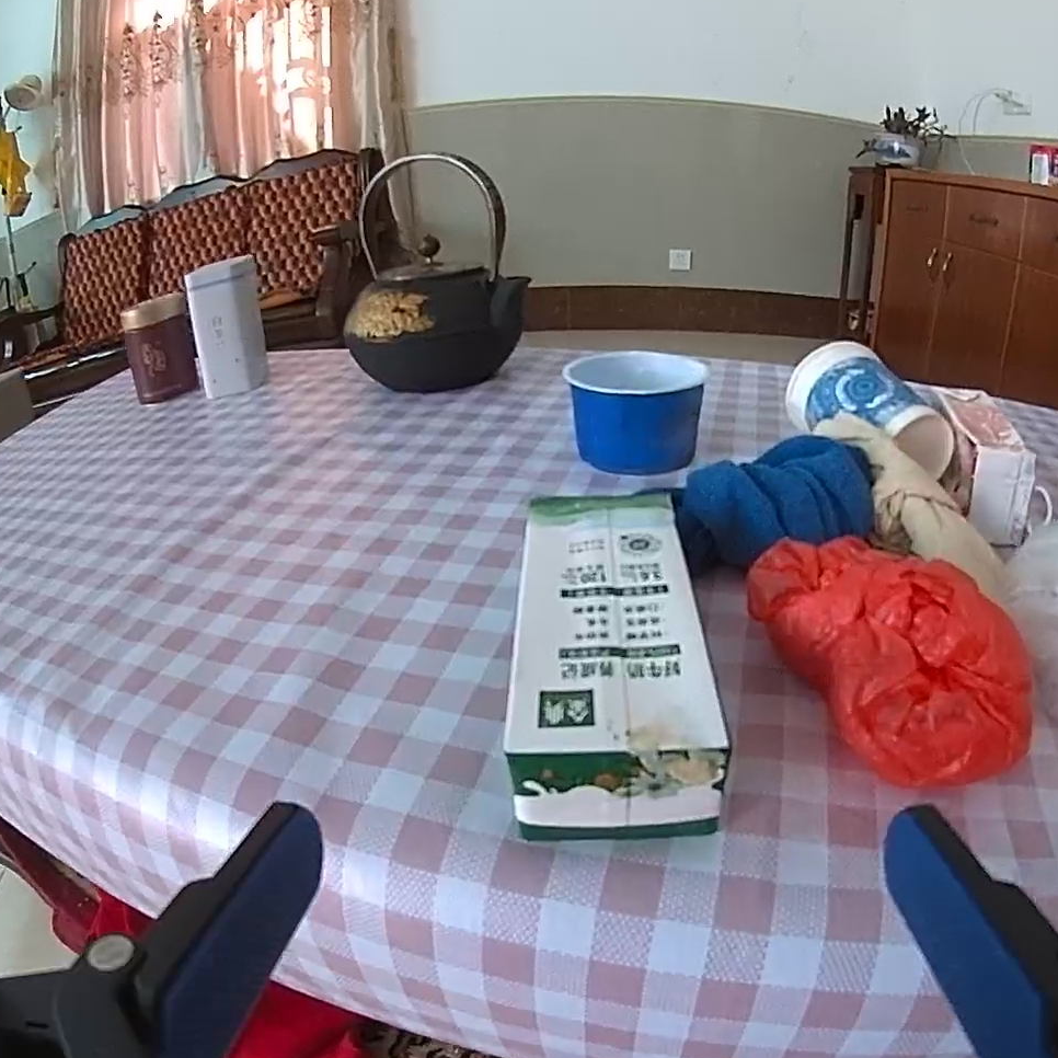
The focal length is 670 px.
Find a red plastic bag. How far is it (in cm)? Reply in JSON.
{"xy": [917, 664], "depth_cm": 17.2}
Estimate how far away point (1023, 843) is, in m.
0.160
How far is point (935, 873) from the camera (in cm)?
8.8
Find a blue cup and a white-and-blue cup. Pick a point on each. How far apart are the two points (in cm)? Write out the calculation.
Blue cup: pixel (636, 402), depth ≈ 32.8 cm
White-and-blue cup: pixel (843, 377), depth ≈ 33.9 cm
Offset in the image plane ≈ 12.0 cm
Depth offset = 33.9 - 32.8 = 1.1 cm
Straight-line distance = √(offset in the image plane² + depth offset²) = √(12.0² + 1.1²) = 12.1 cm
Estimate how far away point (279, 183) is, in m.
1.961
